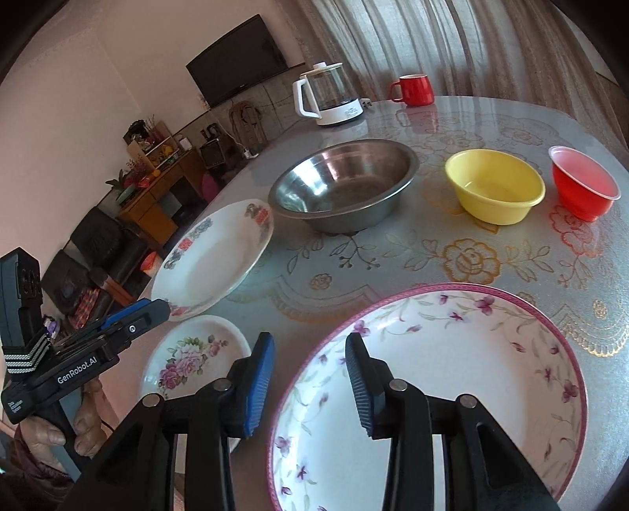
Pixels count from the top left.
Operator: Depth reading at point column 182, row 430? Tell me briefly.
Robot: Roughly 0.062 m.
Operator: What depth would a depth sensor at the camera report for point column 505, row 245? Tell me briefly.
Robot: Close to 0.169 m.
Operator: Checking: how far is point column 126, row 231 from point column 182, row 430? Tell me briefly.
Robot: About 2.834 m, straight-line.
Operator: Based on this photo, what's the distance between point column 505, row 245 and point column 416, row 254? Tell me briefly.
Robot: About 0.092 m apart.
Operator: How much further from the lens than point column 229, row 393 is point column 438, row 290? Answer in a sentence.
Robot: Depth difference is 0.072 m.
Operator: Which of point column 416, row 254 and point column 126, row 231 is the camera farther from? Answer in a sentence.
Robot: Point column 126, row 231 is deeper.
